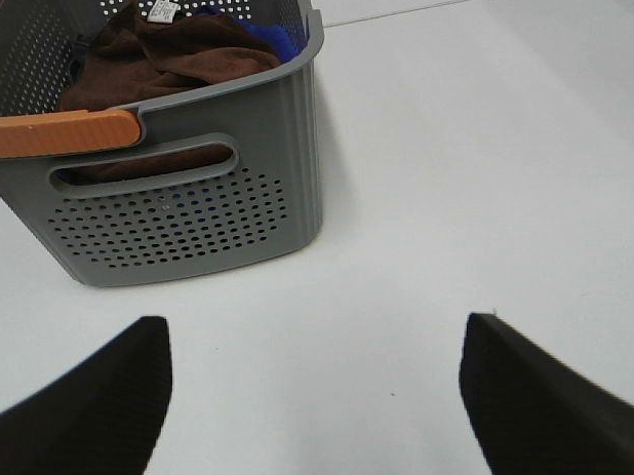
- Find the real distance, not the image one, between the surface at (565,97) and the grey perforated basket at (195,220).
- 0.432 meters
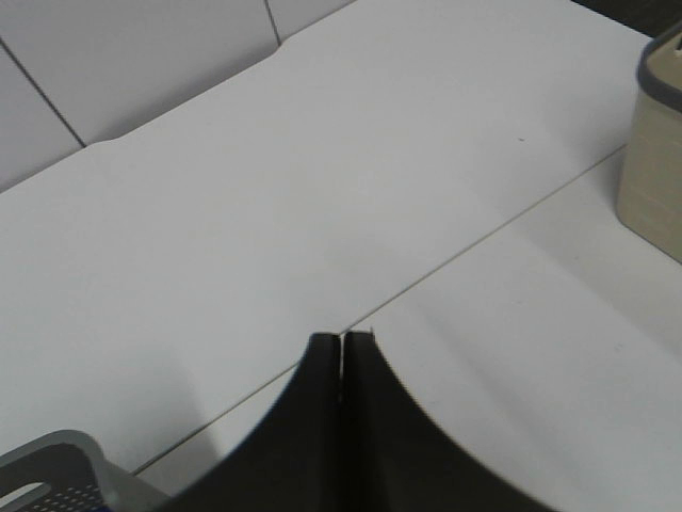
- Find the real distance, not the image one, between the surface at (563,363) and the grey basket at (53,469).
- 0.472 meters
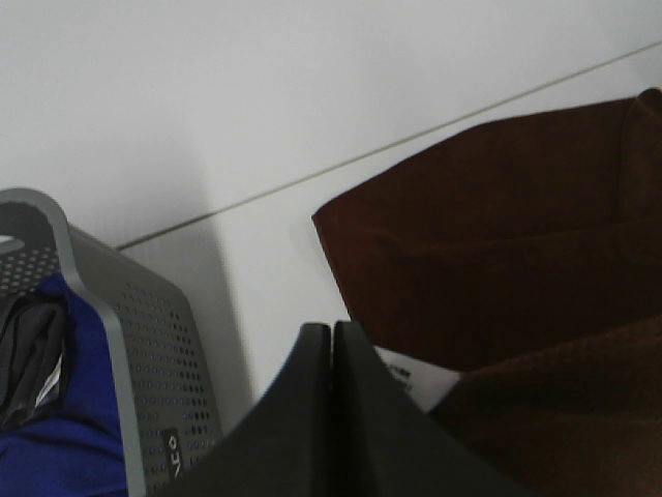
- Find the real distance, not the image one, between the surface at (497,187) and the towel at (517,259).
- 0.070 meters
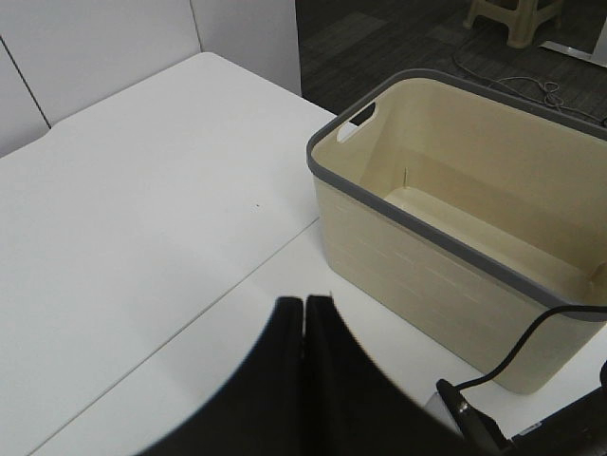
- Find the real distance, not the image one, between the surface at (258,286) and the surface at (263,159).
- 0.282 meters
